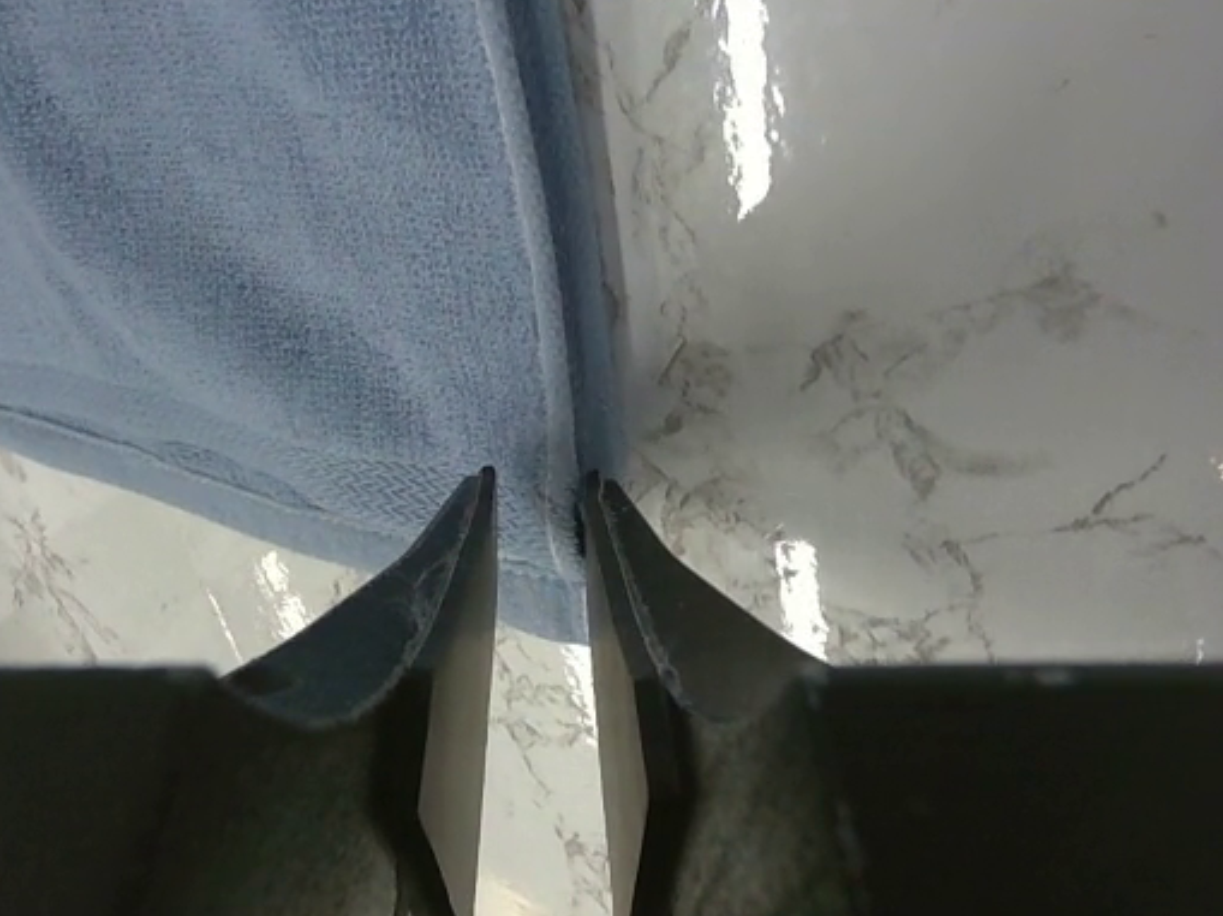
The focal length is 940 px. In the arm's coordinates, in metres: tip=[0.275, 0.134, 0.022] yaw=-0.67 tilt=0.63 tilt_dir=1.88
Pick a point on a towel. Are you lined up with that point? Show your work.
Towel: pixel (183, 145)
Going straight down, the gripper lands at: (557, 481)
Gap right in the picture ≈ -0.079 m
Gap up in the picture ≈ 0.043 m
Picture right, in the arm's axes = (cos(yaw), sin(yaw)) = (cos(-0.67), sin(-0.67)) = (0.784, -0.621)
Picture up, in the arm's axes = (-sin(yaw), cos(yaw)) = (0.621, 0.784)
Move = gap right * picture right + gap up * picture up = -0.079 * (0.784, -0.621) + 0.043 * (0.621, 0.784) = (-0.035, 0.083) m
Goal = tip + move = (0.275, 0.134) + (-0.035, 0.083) = (0.240, 0.217) m
Distance to move = sqrt((-0.035)^2 + 0.083^2) = 0.090 m
Lined up (within 0.02 m)? 0.090 >= 0.02, so no
